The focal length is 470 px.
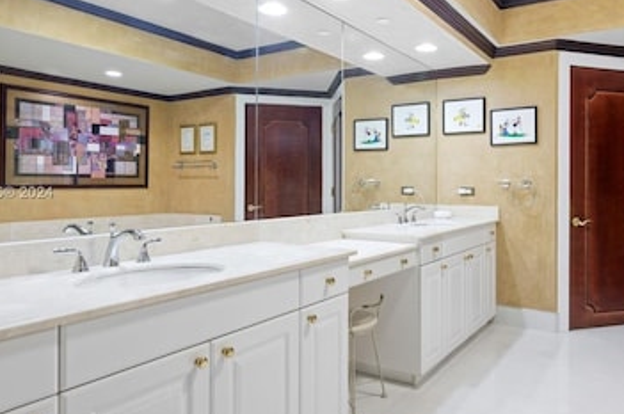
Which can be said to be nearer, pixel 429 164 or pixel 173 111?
pixel 173 111

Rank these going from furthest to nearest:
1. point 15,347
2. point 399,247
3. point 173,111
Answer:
point 399,247
point 173,111
point 15,347

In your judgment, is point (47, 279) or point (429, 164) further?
point (429, 164)

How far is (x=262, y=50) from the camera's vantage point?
8.14ft

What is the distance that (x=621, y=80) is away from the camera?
353 cm

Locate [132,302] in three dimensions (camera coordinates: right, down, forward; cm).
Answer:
(-43, 24, 128)

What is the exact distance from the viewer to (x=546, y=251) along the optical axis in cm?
358

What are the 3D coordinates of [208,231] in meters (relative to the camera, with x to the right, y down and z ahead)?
(-0.44, 0.11, 2.24)

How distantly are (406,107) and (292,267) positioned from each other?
2506 mm

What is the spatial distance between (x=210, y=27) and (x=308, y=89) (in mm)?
736

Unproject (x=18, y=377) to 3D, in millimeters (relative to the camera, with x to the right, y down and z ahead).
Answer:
(-594, 354, 1119)

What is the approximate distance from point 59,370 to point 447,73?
373cm

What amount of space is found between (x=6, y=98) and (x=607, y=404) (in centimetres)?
304

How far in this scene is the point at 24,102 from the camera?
1.69 m

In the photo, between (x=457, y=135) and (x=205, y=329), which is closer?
(x=205, y=329)

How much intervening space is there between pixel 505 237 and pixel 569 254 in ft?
1.75

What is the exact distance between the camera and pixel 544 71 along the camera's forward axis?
3542mm

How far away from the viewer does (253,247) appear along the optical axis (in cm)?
224

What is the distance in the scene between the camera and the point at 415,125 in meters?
3.91

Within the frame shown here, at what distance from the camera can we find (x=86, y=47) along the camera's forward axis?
73.7 inches

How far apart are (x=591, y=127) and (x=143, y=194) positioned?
3384 mm

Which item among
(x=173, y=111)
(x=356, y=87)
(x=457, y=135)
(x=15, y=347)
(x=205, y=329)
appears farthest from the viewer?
(x=457, y=135)

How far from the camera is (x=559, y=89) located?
3480 mm
